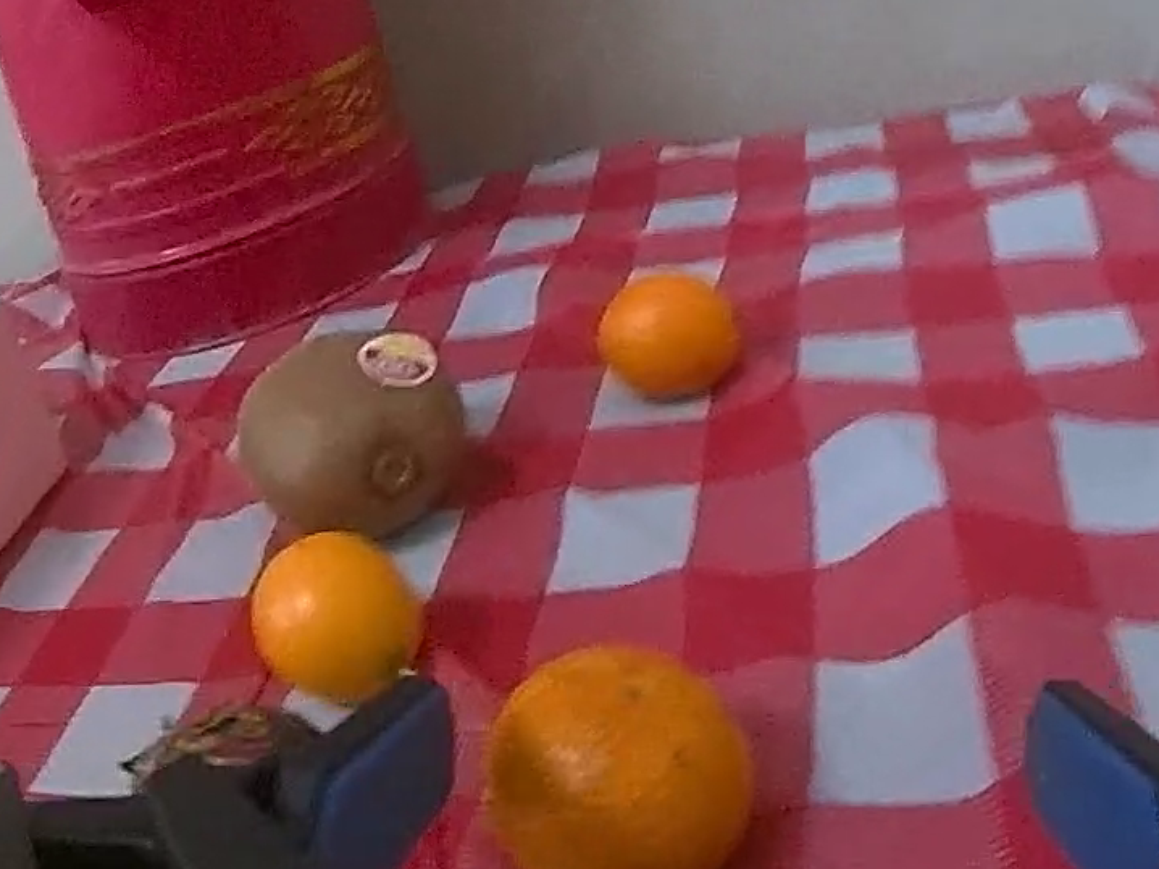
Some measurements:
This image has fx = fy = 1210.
Q1. Which direction word would guide someone correctly about where the kiwi located at 355,430 is relative to the small orange located at 670,328, left or right?
(A) right
(B) left
A1. (B) left

Q2. Sliding the small orange located at 670,328 straight sideways in the image until it meets the kiwi located at 355,430, which direction would it travel: left or right?
(A) right
(B) left
A2. (B) left

